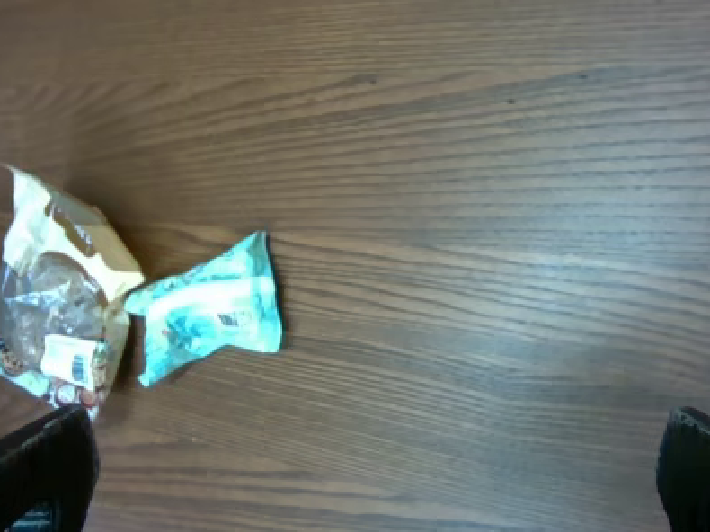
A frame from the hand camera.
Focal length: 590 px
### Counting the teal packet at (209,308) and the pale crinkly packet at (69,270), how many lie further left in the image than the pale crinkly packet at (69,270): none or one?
None

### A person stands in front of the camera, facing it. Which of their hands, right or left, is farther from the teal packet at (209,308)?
Left

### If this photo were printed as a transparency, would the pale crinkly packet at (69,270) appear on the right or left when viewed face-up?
Left

